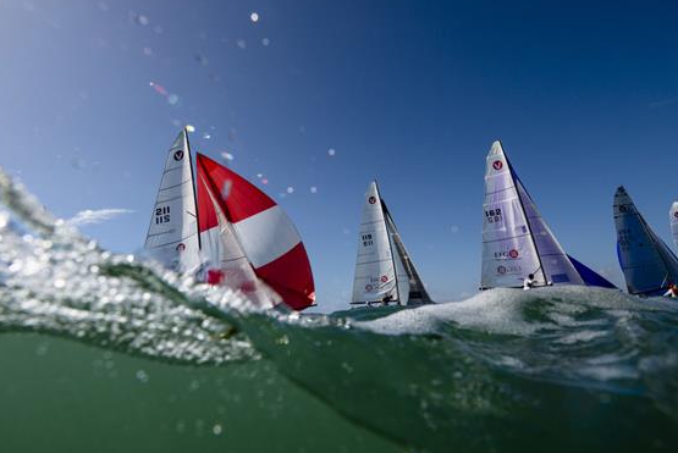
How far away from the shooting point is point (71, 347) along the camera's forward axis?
4437mm

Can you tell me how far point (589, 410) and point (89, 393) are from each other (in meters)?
4.89

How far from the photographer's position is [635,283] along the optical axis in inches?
750

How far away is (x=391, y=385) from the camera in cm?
353

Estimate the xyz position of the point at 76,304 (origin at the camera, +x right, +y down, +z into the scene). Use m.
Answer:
(-3.21, 0.94, 4.14)

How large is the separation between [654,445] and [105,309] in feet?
16.8

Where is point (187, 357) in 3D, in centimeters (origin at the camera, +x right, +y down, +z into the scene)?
(-182, 152, 421)

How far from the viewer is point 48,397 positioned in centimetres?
398

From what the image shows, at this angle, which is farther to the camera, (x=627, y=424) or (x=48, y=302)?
(x=48, y=302)

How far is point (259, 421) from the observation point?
3.47m

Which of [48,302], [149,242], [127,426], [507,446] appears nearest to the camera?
[507,446]

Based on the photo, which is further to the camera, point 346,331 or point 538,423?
point 346,331

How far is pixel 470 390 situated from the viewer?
348cm

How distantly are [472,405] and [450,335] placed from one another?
1.72 meters

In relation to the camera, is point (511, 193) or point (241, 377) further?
point (511, 193)

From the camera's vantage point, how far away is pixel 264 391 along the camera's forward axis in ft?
12.5

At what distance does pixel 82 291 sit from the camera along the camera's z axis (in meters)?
4.16

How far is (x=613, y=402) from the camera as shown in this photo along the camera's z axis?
10.5 feet

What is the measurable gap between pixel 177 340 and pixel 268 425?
163cm

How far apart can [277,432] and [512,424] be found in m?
1.94

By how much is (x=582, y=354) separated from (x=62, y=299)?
6048 millimetres

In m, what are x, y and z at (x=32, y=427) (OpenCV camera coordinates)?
(-3.21, 2.08, 3.61)

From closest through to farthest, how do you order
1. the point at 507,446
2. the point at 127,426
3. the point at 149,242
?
the point at 507,446, the point at 127,426, the point at 149,242
